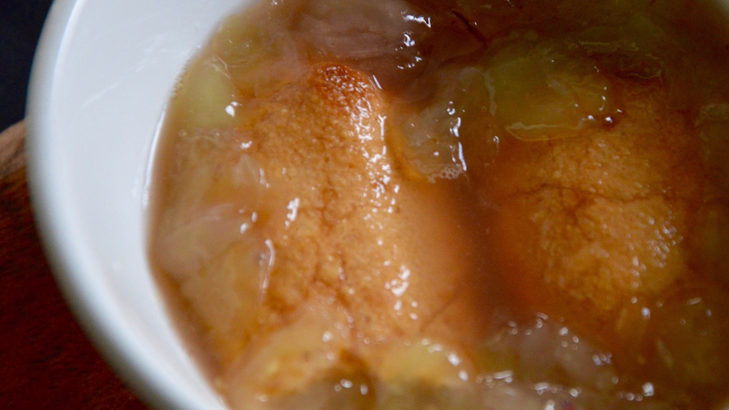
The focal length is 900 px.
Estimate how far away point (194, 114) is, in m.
0.15
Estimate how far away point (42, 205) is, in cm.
11.4
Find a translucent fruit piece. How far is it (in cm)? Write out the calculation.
Position in the image: (547, 92)
Endpoints: (488, 81), (613, 105)
Apparent span = sqrt((613 - 488)**2 + (105 - 81)**2) = 127 px
Physical span ~ 2.1 cm
Distance = focal length * physical span / apparent span = 900 * 2.1 / 127 = 14.9 cm
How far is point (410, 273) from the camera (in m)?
0.14
